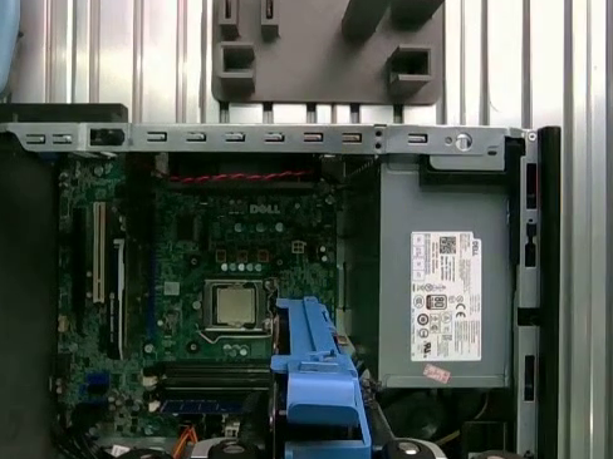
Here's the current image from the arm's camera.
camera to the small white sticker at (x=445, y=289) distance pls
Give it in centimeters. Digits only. 30.1
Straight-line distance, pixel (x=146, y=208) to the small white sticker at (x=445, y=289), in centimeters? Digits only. 24.4
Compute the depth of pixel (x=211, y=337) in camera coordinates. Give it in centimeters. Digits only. 43.0
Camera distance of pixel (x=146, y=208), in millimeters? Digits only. 404
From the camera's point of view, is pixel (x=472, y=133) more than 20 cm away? yes
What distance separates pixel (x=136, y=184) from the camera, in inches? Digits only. 15.0
